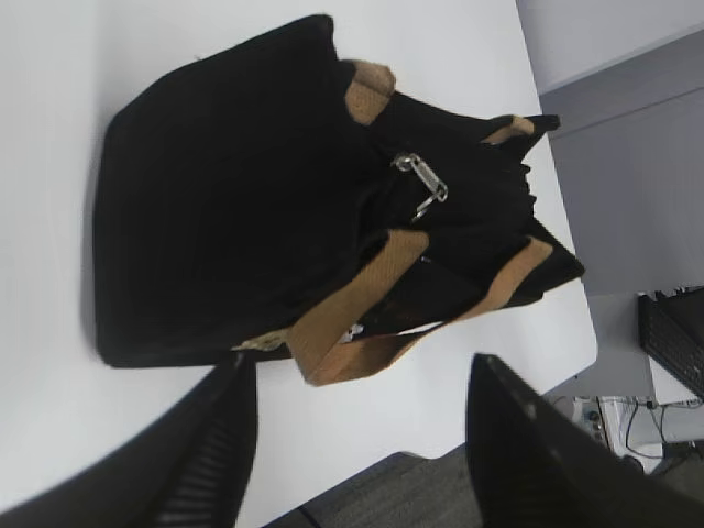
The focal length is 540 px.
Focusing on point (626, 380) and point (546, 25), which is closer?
point (546, 25)

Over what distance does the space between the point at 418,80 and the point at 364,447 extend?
34.1cm

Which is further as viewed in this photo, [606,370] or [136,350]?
[606,370]

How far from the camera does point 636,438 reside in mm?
1554

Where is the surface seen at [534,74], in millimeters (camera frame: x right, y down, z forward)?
(244, -237, 738)

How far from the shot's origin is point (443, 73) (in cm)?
56.0

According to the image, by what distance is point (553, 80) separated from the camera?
74.3 cm

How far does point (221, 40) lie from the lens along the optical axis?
1.295 ft

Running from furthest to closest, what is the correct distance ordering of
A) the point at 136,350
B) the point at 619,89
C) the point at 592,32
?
the point at 619,89 → the point at 592,32 → the point at 136,350

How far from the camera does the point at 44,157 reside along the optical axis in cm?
30.6

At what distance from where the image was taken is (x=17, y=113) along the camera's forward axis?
30.1 centimetres

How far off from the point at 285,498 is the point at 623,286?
90.3 cm

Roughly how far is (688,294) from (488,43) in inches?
32.99

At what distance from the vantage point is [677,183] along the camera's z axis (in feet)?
3.029

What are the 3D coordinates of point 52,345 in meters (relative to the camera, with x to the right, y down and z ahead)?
(-0.162, 0.052, 0.292)

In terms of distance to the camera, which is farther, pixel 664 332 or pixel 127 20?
pixel 664 332

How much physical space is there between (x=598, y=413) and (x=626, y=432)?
119 mm

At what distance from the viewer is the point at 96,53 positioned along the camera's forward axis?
1.101ft

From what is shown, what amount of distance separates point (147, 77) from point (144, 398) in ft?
0.662

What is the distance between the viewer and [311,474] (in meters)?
0.377

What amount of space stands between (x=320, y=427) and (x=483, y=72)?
1.407ft

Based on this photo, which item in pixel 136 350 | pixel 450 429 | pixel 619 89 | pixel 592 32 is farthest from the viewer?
pixel 619 89

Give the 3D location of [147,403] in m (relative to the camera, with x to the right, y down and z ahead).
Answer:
(-0.121, 0.090, 0.318)
